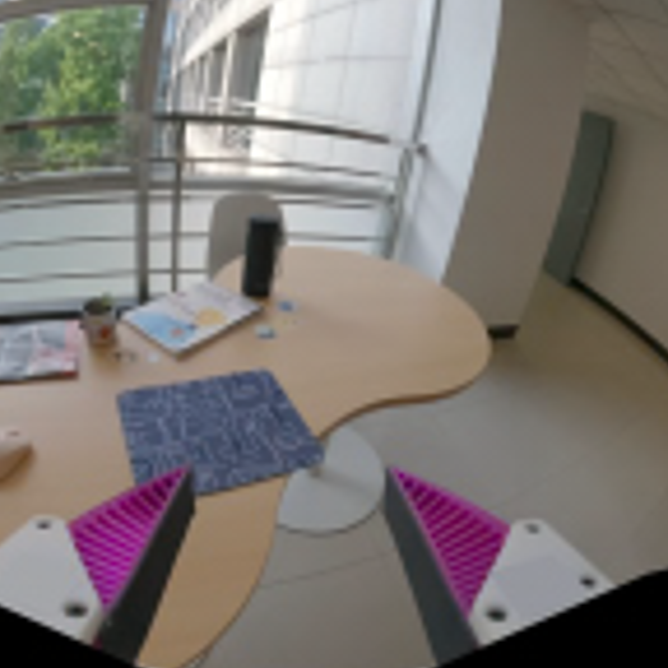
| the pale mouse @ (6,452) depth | 0.44 m |
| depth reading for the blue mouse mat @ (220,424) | 0.65 m |
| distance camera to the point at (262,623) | 1.00 m |
